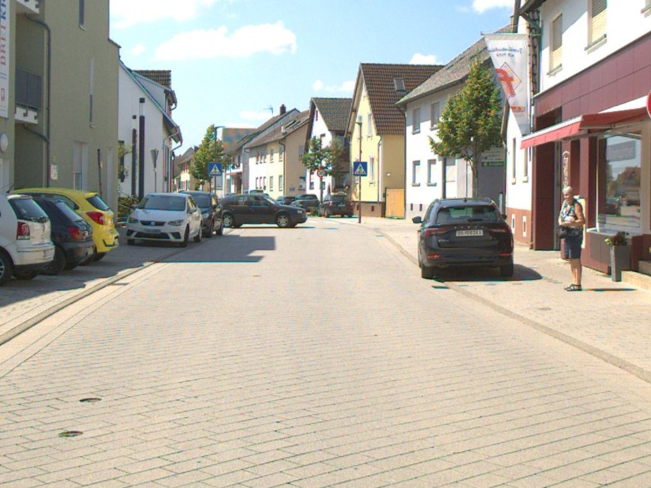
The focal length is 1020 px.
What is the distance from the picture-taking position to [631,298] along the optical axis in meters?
15.2

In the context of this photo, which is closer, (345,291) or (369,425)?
(369,425)

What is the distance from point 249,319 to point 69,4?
72.1 ft

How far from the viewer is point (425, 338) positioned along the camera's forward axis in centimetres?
1094

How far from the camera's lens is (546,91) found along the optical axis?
26680 mm

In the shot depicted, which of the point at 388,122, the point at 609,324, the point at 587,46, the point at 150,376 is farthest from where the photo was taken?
the point at 388,122

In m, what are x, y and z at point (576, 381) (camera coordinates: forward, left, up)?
(8.62, -2.09, -1.09)

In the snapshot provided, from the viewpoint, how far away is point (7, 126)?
25.9 meters

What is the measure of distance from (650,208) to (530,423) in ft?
39.0

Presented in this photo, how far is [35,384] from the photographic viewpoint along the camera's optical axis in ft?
26.1

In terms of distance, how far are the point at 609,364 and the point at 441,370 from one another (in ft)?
5.89

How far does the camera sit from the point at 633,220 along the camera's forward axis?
61.5 feet

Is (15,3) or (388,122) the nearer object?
(15,3)

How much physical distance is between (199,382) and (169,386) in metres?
0.24

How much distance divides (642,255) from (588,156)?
3885 millimetres

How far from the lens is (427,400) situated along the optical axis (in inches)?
296

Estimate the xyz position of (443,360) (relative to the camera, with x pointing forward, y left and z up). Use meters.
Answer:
(9.33, -1.07, -1.01)

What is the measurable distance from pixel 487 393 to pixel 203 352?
283 cm

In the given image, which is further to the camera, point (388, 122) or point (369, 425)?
point (388, 122)

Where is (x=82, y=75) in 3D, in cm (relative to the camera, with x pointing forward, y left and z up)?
(3302, 799, 526)

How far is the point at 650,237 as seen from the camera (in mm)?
17907

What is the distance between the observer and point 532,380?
28.0ft

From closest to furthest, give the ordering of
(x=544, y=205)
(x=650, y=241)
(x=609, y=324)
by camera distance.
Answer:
(x=609, y=324) → (x=650, y=241) → (x=544, y=205)
